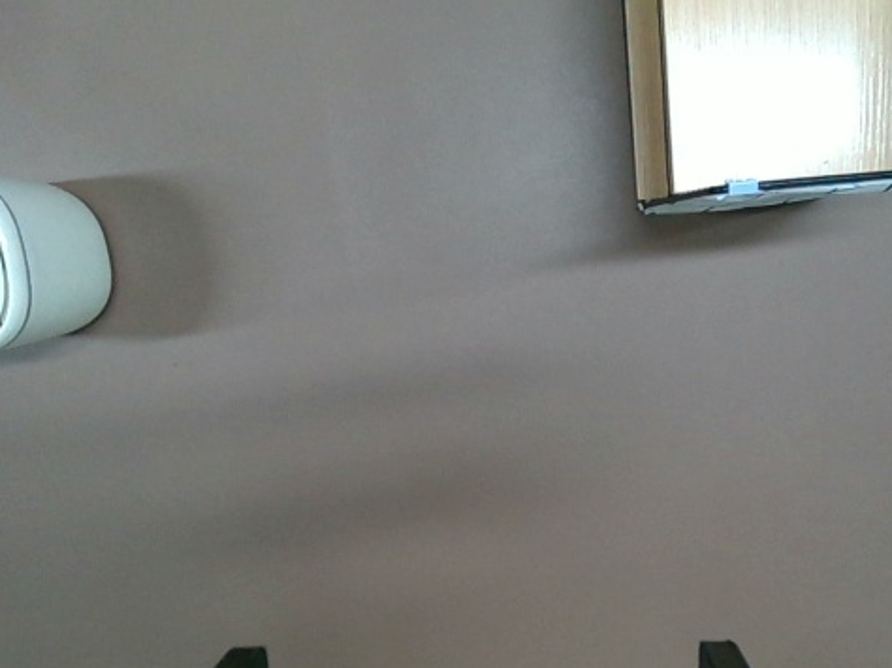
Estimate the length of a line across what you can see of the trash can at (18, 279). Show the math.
Real span ≈ 11.8 cm
Endpoints: (18, 181), (18, 345)
Apparent span = 345 − 181 = 164 px
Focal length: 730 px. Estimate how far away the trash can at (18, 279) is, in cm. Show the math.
Distance from the camera = focal length × real span / apparent span = 730 × 11.8 / 164 = 52.5 cm
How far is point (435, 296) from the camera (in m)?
0.632
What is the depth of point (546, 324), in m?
0.638
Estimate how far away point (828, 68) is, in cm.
44.3
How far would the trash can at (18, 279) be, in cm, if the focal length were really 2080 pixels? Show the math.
Distance from the camera = focal length × real span / apparent span = 2080 × 11.8 / 164 = 149.7 cm
